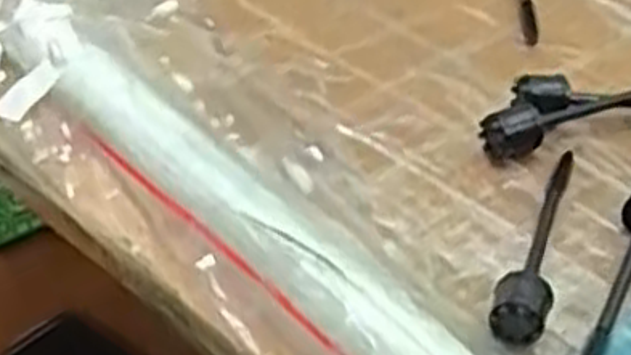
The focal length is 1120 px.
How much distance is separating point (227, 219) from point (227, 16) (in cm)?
12.8

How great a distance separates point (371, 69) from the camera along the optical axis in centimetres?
39.8

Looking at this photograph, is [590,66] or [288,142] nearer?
[288,142]

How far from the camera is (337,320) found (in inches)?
11.19

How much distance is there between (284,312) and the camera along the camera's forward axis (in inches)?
11.52

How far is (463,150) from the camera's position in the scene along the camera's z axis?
36.3 cm

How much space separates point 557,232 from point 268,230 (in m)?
0.089

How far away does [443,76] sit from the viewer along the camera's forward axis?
15.63 inches

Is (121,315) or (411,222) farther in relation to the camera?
(121,315)

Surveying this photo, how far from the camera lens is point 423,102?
0.381 m

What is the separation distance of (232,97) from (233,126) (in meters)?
0.021

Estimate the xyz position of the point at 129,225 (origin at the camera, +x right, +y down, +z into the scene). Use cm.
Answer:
(-5.4, 1.4, 32.6)

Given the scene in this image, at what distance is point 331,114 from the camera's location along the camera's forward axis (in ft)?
1.226

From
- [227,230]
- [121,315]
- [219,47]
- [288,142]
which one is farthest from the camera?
[121,315]

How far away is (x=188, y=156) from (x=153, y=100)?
0.105 ft

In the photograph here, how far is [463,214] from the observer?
0.340 meters

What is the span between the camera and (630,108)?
15.07 inches

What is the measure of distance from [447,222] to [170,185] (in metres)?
0.083

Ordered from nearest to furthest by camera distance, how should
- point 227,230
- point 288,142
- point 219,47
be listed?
point 227,230, point 288,142, point 219,47

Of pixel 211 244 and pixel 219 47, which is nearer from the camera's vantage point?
pixel 211 244

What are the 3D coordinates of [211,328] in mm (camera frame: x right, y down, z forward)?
(-28, 40, 300)

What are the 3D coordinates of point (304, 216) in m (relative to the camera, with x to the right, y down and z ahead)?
(-0.003, 0.011, 0.319)

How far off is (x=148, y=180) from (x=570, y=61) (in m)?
0.165
